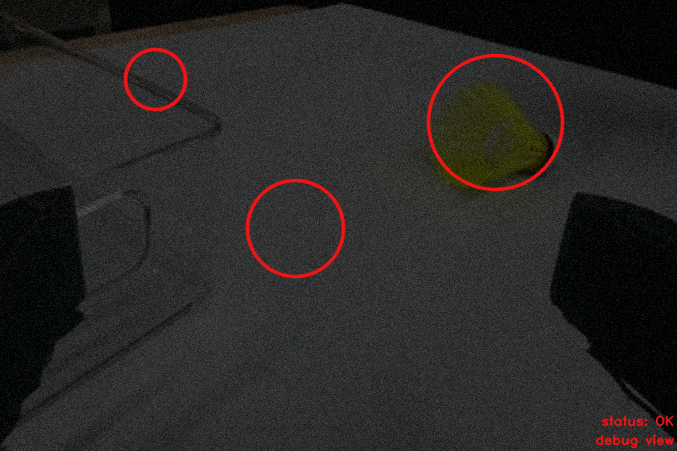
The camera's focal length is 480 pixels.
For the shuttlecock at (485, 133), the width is 6.4 cm.
